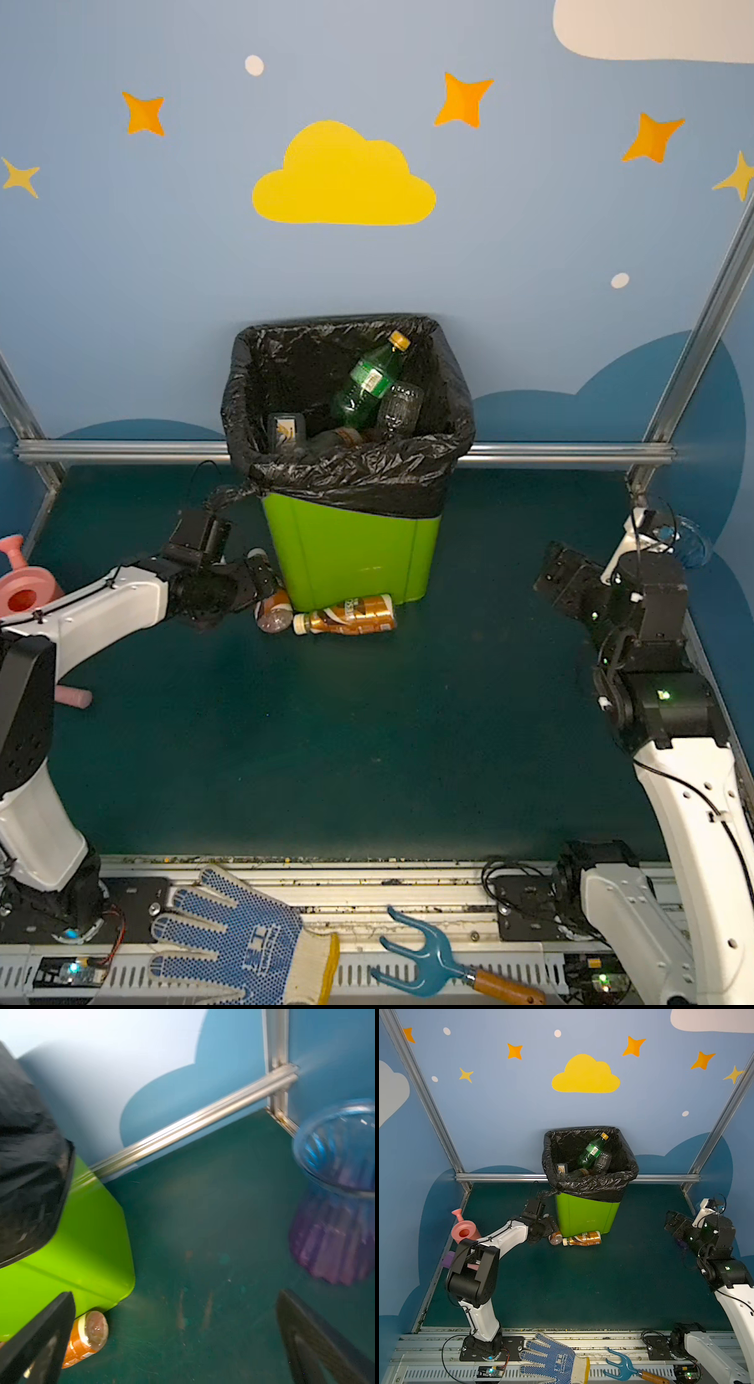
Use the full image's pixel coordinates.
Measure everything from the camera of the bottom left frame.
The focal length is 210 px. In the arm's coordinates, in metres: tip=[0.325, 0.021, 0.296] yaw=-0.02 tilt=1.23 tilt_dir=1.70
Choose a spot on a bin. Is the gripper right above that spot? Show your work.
Bin: pixel (62, 1268)
Going straight down, the gripper lands at: (246, 1355)
Error right in the image ~ -0.196 m
Error up in the image ~ 0.080 m
Image right, in the arm's axes = (cos(yaw), sin(yaw)) = (cos(-0.02), sin(-0.02)) = (1.000, -0.020)
Image up, in the arm's axes = (-sin(yaw), cos(yaw)) = (0.020, 1.000)
Move = error right * image right + error up * image up = -0.196 * (1.000, -0.020) + 0.080 * (0.020, 1.000) = (-0.194, 0.084) m
Target = tip + move = (0.325, 0.021) + (-0.194, 0.084) = (0.131, 0.105) m
Distance to move = sqrt((-0.194)**2 + 0.084**2) = 0.211 m
Lined up (within 0.02 m)? 0.211 >= 0.02, so no
